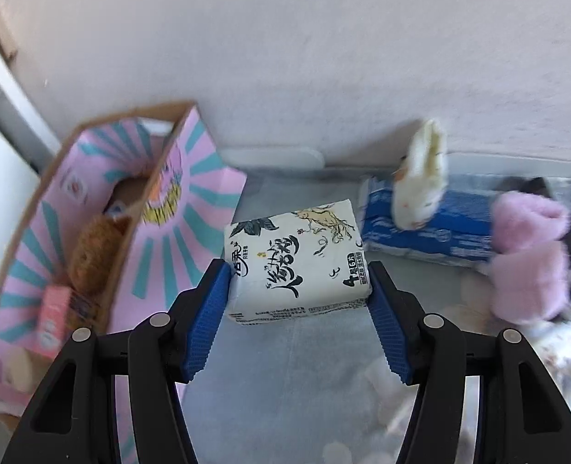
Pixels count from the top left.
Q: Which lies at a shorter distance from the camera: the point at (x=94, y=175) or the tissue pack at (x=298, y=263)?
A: the tissue pack at (x=298, y=263)
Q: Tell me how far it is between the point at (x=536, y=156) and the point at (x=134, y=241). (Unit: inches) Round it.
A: around 12 in
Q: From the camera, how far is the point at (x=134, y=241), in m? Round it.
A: around 0.15 m
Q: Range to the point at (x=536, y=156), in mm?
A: around 159 mm
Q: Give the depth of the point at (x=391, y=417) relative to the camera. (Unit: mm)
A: around 145 mm
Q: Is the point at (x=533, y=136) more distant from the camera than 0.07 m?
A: yes
